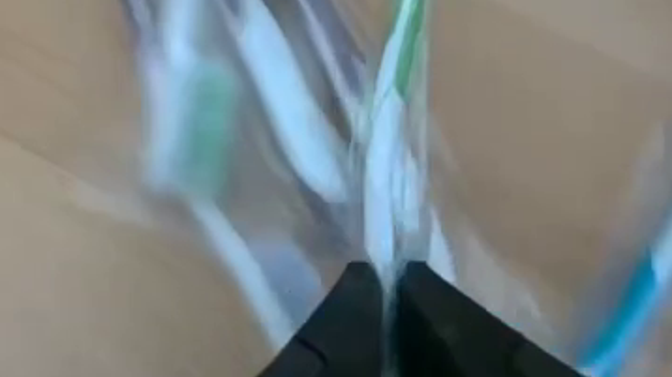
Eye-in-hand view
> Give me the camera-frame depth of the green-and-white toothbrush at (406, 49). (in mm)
159mm
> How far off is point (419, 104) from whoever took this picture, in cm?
15.6cm
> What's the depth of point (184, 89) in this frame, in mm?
150mm
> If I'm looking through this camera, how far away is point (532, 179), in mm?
154mm
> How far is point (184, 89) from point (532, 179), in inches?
3.5in
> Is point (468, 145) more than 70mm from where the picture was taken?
yes
